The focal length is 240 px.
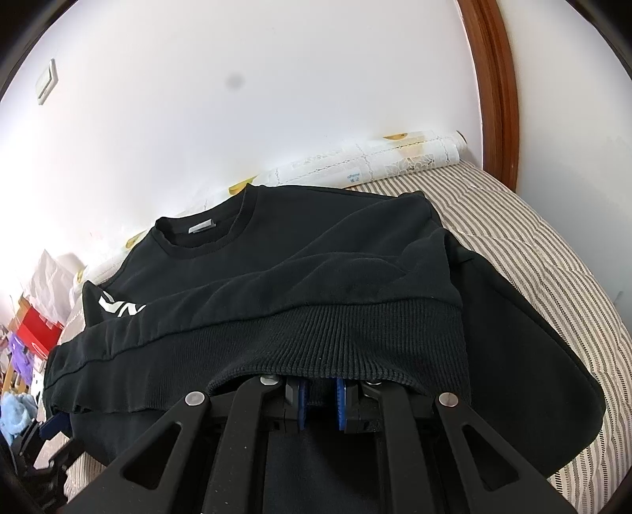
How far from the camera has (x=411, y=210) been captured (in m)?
0.211

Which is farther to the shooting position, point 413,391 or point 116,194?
point 116,194

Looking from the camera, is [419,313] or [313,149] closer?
[419,313]

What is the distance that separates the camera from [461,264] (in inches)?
5.88

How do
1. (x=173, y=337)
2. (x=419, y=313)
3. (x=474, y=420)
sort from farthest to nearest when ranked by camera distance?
(x=173, y=337), (x=419, y=313), (x=474, y=420)

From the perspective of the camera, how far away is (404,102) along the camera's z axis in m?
0.307

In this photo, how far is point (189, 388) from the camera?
0.128m

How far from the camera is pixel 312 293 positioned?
141mm

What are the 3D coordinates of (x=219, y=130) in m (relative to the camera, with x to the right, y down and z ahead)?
(-0.157, -0.216, 0.315)

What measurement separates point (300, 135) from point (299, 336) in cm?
33.3

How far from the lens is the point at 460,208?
227 millimetres

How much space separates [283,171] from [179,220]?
0.571ft

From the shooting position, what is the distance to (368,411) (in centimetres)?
6.8

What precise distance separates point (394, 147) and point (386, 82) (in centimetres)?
11.7

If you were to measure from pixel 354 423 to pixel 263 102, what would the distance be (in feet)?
1.285

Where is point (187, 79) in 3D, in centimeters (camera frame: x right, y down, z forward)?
(-21.3, -30.4, 25.8)

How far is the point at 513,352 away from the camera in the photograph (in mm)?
105
